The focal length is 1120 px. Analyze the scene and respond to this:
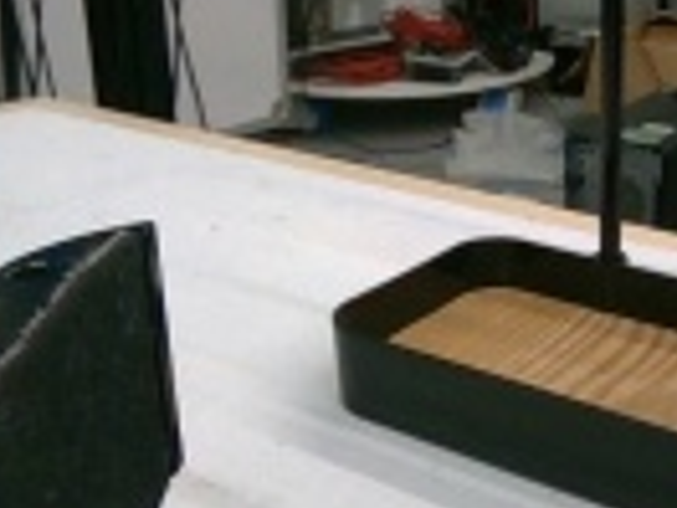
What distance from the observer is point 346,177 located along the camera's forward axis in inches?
24.64

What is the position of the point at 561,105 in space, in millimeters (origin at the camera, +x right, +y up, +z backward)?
(647, 430, -3161)

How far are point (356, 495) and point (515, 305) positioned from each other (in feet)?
0.39

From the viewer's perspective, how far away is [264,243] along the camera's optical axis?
51.6 centimetres

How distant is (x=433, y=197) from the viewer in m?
0.56

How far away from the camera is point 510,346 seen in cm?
38.1

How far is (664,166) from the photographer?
1610 mm

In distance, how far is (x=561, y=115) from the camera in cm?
301.5

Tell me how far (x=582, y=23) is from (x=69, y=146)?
116.19 inches

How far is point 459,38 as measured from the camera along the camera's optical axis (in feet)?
10.05

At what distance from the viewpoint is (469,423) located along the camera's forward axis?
33.0 cm

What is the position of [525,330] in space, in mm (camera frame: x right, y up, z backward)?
(67, -27, -391)

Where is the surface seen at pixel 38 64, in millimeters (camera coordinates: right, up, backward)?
(-353, 230, -1413)

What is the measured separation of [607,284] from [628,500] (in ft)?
0.37

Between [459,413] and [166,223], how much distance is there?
0.827 ft

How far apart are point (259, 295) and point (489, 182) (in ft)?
7.13

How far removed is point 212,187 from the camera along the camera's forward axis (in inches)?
23.41
